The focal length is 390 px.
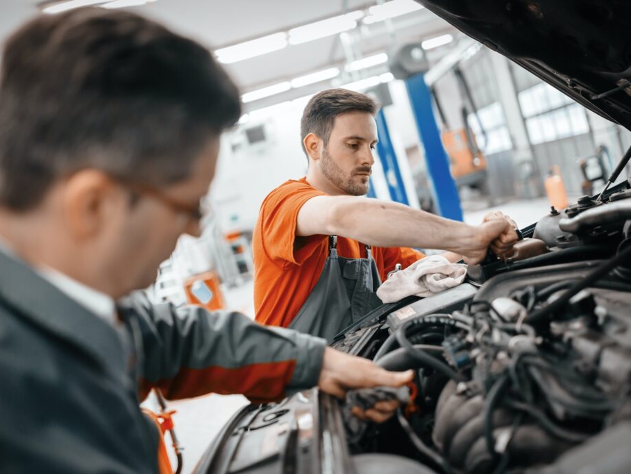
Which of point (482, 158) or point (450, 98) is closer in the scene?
point (482, 158)

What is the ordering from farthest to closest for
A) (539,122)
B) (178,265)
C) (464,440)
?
(539,122) > (178,265) > (464,440)

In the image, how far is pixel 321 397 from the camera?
850 mm

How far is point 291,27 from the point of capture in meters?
6.11

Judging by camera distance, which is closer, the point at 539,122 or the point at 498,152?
the point at 539,122

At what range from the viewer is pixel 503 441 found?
59cm

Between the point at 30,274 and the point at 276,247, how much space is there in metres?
0.93

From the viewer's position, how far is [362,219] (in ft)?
3.80

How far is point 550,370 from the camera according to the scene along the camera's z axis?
60 centimetres

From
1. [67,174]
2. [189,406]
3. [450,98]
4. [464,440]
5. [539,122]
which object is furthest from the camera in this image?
[450,98]

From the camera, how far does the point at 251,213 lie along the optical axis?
10572 mm

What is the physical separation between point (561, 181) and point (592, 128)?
39.5 inches

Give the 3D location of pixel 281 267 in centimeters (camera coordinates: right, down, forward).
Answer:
(-13, 11, 149)

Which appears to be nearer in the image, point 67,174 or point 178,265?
point 67,174

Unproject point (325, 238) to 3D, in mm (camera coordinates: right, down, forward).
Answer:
(37, 4, 1473)

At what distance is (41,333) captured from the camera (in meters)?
0.50

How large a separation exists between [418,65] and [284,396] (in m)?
3.56

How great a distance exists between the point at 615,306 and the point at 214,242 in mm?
8549

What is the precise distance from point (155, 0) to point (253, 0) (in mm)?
1261

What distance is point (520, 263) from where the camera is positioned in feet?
3.53

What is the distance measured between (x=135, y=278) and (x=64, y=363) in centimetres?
15

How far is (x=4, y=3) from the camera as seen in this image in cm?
388

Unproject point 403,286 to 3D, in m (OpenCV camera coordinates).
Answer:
(0.29, 0.16, 1.29)
